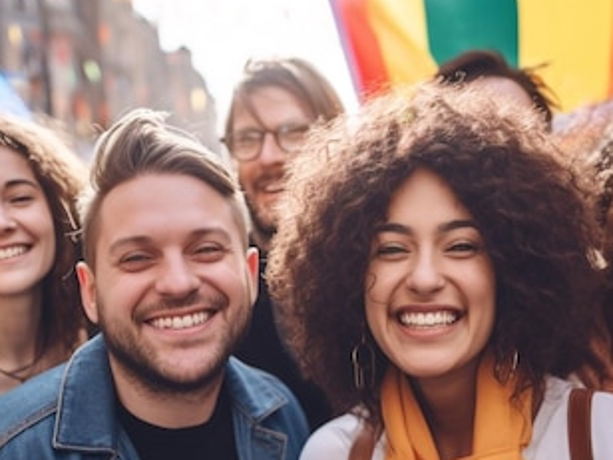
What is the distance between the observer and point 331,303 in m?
2.55

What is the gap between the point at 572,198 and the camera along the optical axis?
250 cm

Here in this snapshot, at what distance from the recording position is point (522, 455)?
7.03ft

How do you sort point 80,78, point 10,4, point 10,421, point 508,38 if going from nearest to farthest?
point 10,421 < point 508,38 < point 10,4 < point 80,78

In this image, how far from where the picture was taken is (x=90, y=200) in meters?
2.64

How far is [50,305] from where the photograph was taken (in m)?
3.56

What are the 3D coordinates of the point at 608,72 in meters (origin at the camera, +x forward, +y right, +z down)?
(3.65, 1.42, -0.74)

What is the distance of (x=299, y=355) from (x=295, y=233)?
0.44m

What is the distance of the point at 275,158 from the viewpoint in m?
3.72

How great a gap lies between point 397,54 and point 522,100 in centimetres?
72

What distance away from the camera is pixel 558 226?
245 cm

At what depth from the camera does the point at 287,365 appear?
10.9 feet

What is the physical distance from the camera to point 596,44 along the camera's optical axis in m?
3.65

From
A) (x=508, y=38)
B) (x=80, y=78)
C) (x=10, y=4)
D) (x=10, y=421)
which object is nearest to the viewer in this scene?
(x=10, y=421)

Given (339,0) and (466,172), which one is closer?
(466,172)

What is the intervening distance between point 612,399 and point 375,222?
854 mm

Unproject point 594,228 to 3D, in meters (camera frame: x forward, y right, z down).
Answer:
(2.51, 0.94, 0.00)

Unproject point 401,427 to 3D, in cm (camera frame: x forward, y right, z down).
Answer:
(229, 29, 60)

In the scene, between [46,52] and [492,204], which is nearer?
[492,204]

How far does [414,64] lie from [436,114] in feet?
4.75

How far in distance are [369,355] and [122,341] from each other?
32.1 inches

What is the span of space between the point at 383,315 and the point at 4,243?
1832mm

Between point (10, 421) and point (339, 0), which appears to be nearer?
point (10, 421)
